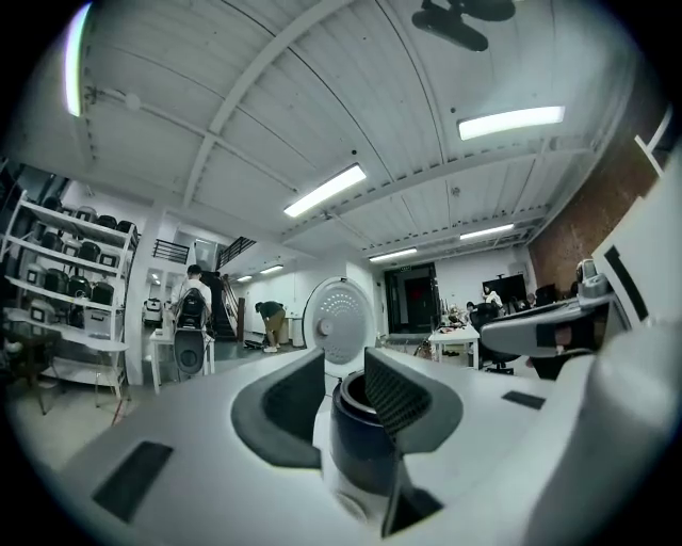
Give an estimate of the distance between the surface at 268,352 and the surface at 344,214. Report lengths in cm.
320.5 centimetres
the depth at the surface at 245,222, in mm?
2774 millimetres
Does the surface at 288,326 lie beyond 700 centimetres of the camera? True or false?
false
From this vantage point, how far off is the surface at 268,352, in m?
3.082 metres
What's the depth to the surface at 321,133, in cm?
135.3 centimetres
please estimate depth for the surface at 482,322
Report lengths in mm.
1773 millimetres
